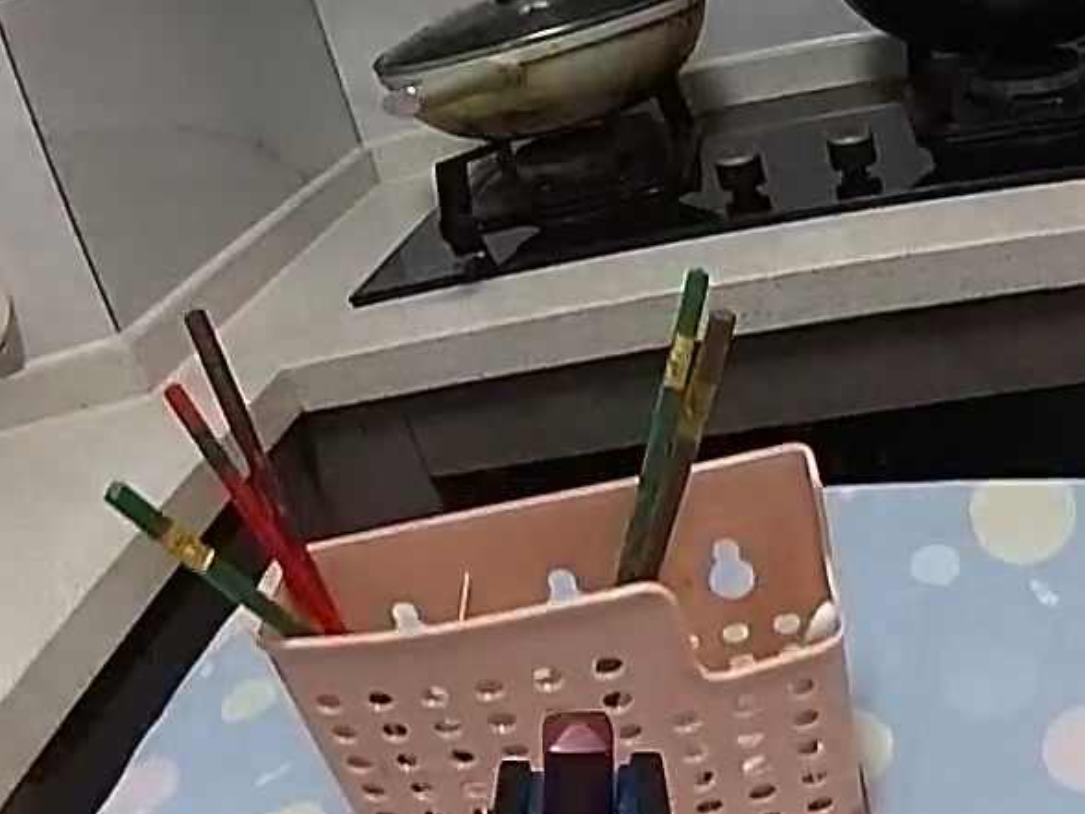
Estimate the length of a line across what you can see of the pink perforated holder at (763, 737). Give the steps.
Actual span ~ 17.6 cm
Opposite edges: (326, 759), (843, 654)
Span in pixels = sqrt((843 - 326)**2 + (759 - 654)**2) = 528 px
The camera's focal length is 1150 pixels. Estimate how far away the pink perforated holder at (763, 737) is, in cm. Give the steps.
Distance from the camera = focal length * actual span / span in pixels = 1150 * 17.6 / 528 = 38.3 cm
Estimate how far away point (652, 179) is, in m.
0.999
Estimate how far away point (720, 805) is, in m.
0.384
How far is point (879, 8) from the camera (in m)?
0.901
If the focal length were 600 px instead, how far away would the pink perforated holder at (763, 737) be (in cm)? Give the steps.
Distance from the camera = focal length * actual span / span in pixels = 600 * 17.6 / 528 = 20.0 cm
